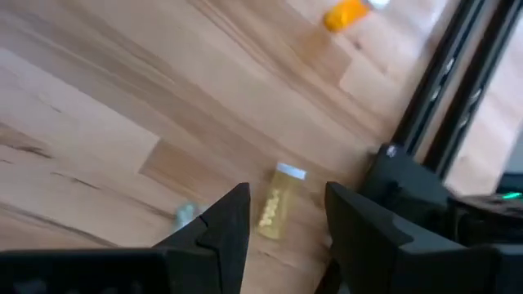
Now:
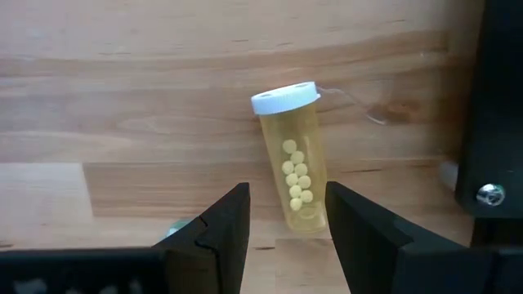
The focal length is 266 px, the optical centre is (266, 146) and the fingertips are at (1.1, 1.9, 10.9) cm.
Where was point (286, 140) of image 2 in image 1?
[275, 189]
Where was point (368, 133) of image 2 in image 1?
[307, 206]
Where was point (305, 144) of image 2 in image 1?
[282, 195]
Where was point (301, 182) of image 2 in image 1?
[269, 213]
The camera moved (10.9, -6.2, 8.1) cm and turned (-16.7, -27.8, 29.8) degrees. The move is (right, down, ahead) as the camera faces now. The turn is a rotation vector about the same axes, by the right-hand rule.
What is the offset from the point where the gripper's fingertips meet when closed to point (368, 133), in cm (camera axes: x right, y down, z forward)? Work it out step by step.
Match in image 1: (307, 206)
Lens distortion: small
With the camera's turn undone = (307, 206) rotated by (16.7, 27.8, -29.8) degrees = (467, 60)
Shift in x = 467 - 368 = 99 px
Pixels from centre = 467 - 266 = 201 px
Depth = (focal length × move right - pixels from centre × move ahead) / shift = (266 × 10.9 - 201 × 8.1) / 99 = (2899.4 - 1628.1) / 99 = 1271.3 / 99 = 12.8 cm
Right of the camera = (x - centre x) × depth / focal length = (368 - 266) × 12.8 / 266 = 4.9 cm
Down from the camera = (y - centre y) × depth / focal length = (133 - 146) × 12.8 / 266 = -0.6 cm
Offset = (right, down, depth) - fingertips = (4.9, -0.6, 12.8) - (1.1, 1.9, 10.9) = (3.8, -2.5, 1.9) cm
Between the fingers? no
